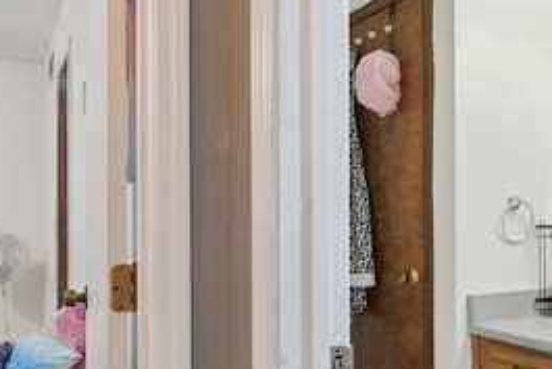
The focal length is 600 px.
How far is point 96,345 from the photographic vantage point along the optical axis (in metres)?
1.29

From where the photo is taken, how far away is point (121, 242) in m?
1.09

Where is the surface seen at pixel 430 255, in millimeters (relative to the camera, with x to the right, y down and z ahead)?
(608, 280, 2356)

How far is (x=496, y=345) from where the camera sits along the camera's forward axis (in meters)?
2.13

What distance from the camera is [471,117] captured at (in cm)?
228

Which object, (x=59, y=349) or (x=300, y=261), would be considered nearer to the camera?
(x=300, y=261)

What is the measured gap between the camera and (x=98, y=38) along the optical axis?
1235 mm

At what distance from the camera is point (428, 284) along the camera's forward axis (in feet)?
7.76

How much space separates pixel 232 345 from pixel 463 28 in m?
1.71

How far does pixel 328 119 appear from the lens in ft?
2.92

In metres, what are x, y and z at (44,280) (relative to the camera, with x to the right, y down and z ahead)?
(-1.88, 0.78, 4.91)

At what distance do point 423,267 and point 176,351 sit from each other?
158 cm

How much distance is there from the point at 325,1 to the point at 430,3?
1643 millimetres

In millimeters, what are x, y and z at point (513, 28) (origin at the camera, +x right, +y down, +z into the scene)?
(943, -619, 2381)

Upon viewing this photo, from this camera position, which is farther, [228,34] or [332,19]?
[228,34]

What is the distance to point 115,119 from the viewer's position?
109cm

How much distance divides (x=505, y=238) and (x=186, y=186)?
1683mm

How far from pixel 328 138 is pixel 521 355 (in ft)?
4.98

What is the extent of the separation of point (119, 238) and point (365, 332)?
1916 millimetres

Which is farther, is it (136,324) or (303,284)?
(136,324)

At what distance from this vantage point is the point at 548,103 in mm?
2448

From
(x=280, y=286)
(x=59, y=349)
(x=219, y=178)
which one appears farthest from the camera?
(x=59, y=349)

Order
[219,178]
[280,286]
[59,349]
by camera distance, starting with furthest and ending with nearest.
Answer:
[59,349] → [219,178] → [280,286]
